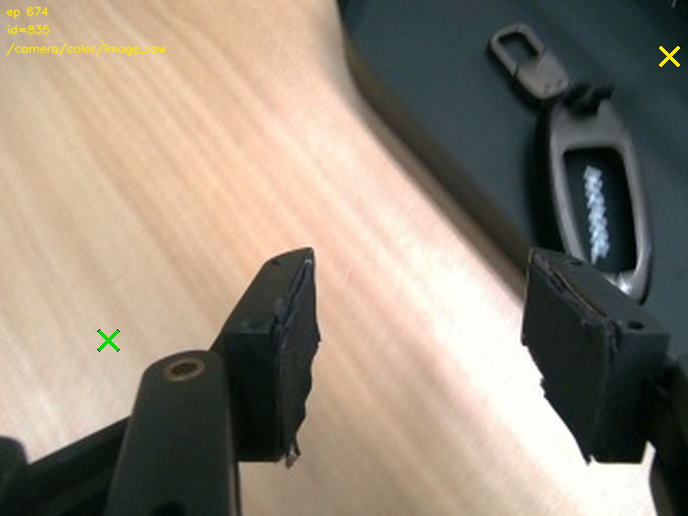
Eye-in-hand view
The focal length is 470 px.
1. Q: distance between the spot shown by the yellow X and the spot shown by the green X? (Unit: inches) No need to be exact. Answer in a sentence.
The distance is about 11 in.
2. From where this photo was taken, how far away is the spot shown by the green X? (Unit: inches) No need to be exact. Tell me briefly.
8 in.
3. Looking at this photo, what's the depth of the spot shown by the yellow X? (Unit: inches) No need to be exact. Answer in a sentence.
It's 8 in away.
